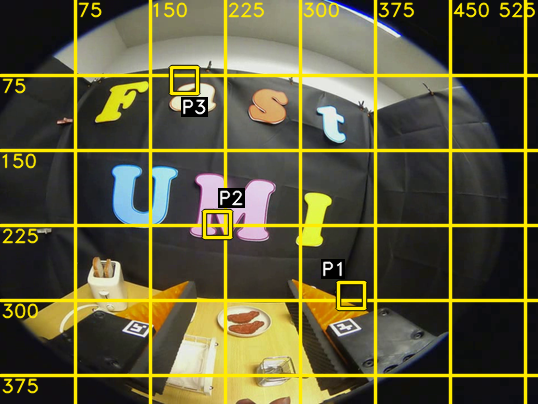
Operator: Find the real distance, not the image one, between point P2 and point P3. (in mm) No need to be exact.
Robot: Roughly 866 mm
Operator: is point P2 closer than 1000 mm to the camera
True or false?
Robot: True
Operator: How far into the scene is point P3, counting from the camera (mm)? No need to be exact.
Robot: Roughly 667 mm
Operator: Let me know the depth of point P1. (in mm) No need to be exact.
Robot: Roughly 902 mm
